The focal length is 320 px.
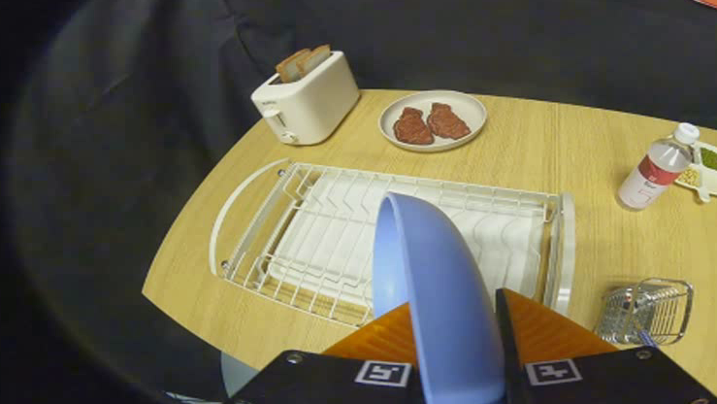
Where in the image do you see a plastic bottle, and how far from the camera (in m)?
(655, 168), 0.242 m

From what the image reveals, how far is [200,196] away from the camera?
657 millimetres

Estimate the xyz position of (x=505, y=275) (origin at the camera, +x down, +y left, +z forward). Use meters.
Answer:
(0.108, -0.177, 0.355)

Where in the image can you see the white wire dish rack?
[315,241]

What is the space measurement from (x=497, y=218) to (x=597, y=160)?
21.5 cm

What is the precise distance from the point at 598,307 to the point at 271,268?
0.47 meters

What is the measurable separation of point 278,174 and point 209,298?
29.5 cm

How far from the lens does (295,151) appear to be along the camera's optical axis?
620 millimetres

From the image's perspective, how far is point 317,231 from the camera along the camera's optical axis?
1.601ft

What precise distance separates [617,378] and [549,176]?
444 mm

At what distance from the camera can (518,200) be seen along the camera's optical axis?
391 millimetres

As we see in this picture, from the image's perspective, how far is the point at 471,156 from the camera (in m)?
0.48

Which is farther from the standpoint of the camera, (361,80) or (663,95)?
(361,80)

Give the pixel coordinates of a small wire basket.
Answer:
(645, 311)

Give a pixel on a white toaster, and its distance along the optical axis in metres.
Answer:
(306, 98), 0.519 metres

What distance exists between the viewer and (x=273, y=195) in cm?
48.1

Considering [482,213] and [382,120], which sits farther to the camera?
[382,120]

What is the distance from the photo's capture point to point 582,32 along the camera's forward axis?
40.7 cm

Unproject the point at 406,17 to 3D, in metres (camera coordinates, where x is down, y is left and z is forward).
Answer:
(-0.442, -0.069, 0.564)

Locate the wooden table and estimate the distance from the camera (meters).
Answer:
[655,251], 0.288 meters

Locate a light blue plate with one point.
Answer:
(437,299)

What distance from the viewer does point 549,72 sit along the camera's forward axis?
504 millimetres

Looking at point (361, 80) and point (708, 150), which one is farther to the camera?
point (361, 80)
